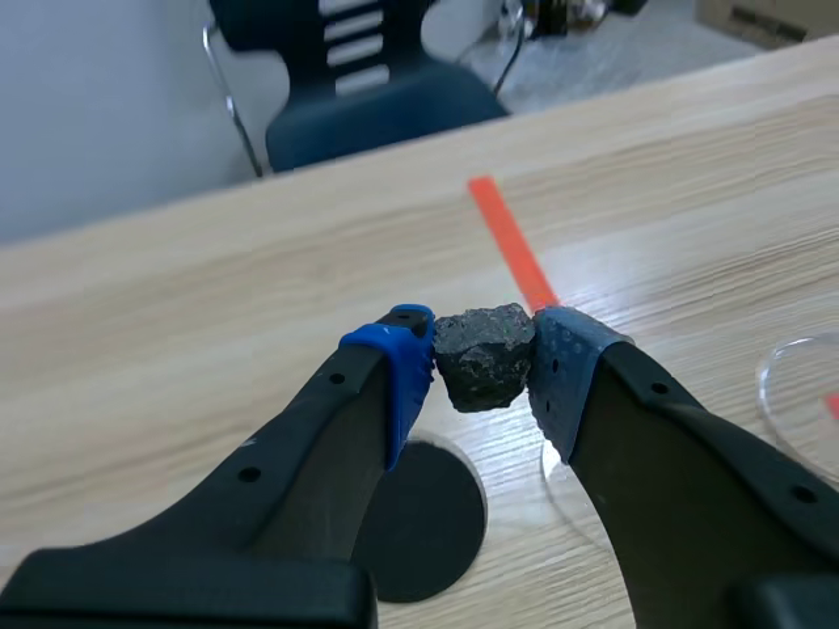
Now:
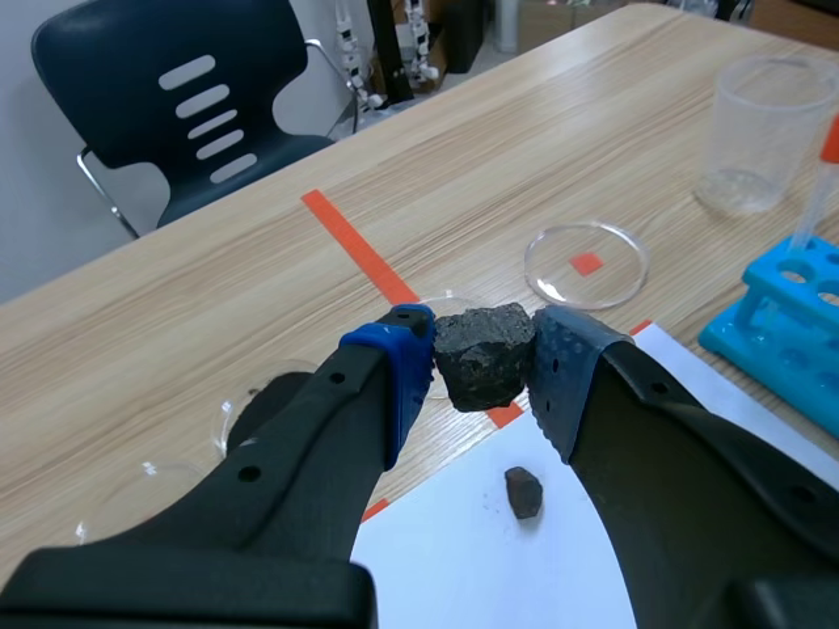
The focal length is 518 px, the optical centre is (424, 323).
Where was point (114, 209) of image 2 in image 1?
[229, 102]
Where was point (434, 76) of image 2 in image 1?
[597, 15]
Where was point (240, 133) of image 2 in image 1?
[379, 39]
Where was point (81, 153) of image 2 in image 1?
[208, 29]
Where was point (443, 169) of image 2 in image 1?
[659, 196]
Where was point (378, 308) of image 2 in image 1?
hidden
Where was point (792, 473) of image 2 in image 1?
on the gripper
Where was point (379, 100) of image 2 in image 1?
[529, 27]
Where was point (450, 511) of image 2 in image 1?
out of view
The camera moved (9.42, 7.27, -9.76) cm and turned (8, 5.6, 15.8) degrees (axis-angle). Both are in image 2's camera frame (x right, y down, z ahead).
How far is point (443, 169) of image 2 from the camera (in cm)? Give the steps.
Same point in image 1: (659, 196)
Lens distortion: small
Corrected for the turn = (659, 196) rotated by (-8, -5.6, -15.8) degrees = (564, 225)
Shift in x = 564 - 443 = 121 px
Pixels from centre = 564 - 424 = 140 px
Depth = (focal length × move right - pixels from centre × move ahead) / shift = (518 × 9.42 - 140 × (-9.76)) / 121 = (4879.56 - (-1366.4)) / 121 = 6245.96 / 121 = 51.6 cm
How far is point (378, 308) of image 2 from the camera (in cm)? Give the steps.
Same point in image 1: hidden, so can't triangulate
Estimated depth ≈ 40.7 cm
